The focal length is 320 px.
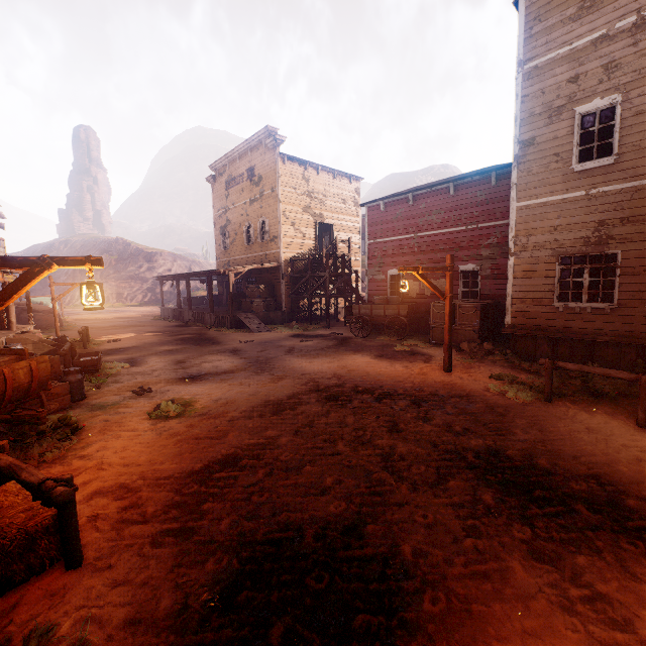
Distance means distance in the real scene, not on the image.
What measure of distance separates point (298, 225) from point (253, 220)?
368 centimetres

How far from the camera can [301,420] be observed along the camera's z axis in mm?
6367

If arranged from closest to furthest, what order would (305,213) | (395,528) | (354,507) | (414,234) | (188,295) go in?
(395,528) < (354,507) < (414,234) < (305,213) < (188,295)

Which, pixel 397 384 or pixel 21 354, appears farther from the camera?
pixel 397 384

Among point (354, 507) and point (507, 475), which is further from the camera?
point (507, 475)

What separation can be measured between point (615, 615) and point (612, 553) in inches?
29.1

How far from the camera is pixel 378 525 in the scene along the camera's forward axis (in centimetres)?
355

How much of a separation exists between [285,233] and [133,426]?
1739 centimetres

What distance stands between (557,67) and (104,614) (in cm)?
1444

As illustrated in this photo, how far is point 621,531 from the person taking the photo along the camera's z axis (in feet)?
11.1

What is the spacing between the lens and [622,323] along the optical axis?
8727 mm

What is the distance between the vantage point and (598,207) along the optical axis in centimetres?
887

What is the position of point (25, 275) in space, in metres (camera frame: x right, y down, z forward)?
(-3.65, -0.59, 3.97)

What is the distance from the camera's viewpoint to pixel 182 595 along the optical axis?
2.79m

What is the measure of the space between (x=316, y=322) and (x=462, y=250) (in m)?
9.95

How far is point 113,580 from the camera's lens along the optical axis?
2951mm

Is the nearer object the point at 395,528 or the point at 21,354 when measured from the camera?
the point at 395,528

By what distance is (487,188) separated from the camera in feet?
44.6

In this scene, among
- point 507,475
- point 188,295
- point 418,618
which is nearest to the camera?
point 418,618

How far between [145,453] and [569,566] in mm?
5602

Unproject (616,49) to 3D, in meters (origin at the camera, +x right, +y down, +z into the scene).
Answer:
(7.54, -7.02, 8.30)

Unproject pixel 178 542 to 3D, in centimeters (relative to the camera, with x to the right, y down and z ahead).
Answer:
(-152, 230, 338)

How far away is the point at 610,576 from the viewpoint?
9.40 ft
